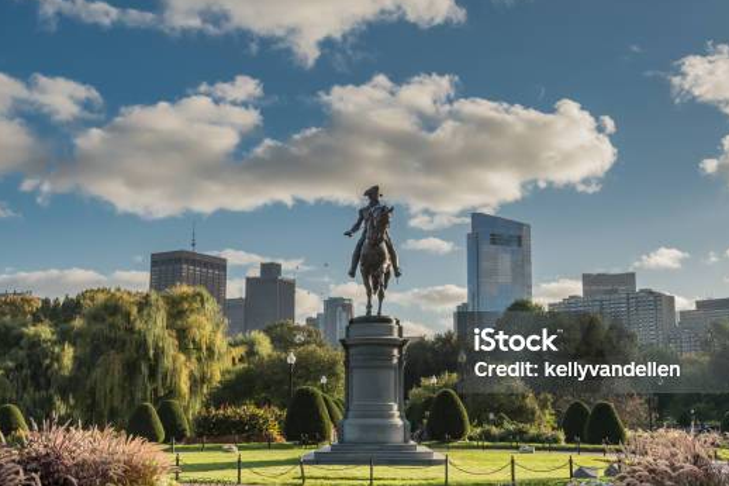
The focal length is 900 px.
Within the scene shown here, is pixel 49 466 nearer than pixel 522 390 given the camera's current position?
Yes

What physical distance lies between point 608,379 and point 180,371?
33647 mm

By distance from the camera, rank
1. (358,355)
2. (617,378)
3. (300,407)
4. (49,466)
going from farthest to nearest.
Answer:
(617,378) > (300,407) > (358,355) > (49,466)

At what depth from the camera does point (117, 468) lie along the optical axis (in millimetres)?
15582

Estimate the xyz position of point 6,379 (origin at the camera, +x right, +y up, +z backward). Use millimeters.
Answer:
(-19191, -7323, -48546)

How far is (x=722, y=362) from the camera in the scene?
73.5m

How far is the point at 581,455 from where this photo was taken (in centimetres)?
3570

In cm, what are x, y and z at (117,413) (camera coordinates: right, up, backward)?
(-1264, -872, -4626)

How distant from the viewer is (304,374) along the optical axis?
62.5 metres

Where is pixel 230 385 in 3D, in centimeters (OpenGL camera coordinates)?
(-897, -949, -6018)

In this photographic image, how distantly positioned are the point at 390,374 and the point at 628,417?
34.3 metres

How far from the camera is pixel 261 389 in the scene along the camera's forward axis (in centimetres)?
6039

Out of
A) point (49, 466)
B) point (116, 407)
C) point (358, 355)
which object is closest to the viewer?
point (49, 466)

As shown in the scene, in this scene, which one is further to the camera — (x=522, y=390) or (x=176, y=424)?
(x=522, y=390)

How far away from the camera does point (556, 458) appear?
33.4 metres

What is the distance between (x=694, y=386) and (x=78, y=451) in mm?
63981

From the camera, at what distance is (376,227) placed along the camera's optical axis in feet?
106

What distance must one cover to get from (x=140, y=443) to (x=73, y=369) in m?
32.6

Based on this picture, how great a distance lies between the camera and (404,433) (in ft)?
97.4

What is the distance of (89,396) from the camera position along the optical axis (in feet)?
152

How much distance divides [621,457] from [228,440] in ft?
103

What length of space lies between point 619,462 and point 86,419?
36.9 meters

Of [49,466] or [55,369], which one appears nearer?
[49,466]
